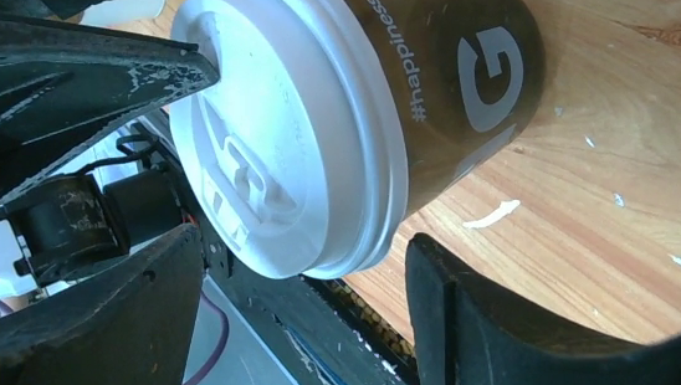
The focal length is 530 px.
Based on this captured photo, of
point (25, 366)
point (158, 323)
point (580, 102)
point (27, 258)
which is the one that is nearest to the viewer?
point (25, 366)

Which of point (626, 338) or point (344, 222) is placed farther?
point (626, 338)

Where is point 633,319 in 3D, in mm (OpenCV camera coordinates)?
(102, 44, 189)

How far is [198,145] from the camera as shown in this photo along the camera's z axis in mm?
160

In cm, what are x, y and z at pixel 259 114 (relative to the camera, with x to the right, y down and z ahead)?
(-2.0, -1.9, 13.1)

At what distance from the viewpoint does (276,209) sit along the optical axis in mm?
138

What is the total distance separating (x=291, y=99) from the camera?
0.12m

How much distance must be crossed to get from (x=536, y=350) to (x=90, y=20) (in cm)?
42.3

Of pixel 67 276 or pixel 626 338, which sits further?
pixel 67 276

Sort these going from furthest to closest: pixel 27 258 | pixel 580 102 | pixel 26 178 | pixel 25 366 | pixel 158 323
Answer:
pixel 27 258 > pixel 580 102 > pixel 26 178 > pixel 158 323 > pixel 25 366

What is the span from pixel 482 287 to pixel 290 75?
0.06 metres

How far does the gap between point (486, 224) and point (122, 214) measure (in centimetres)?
34.6

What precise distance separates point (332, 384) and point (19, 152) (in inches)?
11.93

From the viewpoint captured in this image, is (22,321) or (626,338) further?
(626,338)

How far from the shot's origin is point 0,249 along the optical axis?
39.9cm

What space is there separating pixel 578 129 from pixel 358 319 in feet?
0.71

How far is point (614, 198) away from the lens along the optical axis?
0.18 meters

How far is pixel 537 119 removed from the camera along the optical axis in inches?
7.48

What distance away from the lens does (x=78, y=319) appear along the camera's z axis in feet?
0.27

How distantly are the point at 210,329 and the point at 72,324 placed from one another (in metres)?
0.55

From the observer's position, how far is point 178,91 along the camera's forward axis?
143 millimetres

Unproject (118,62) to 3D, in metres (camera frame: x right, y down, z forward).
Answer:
(-0.054, -0.032, 0.127)

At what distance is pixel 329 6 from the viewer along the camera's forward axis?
4.55 inches
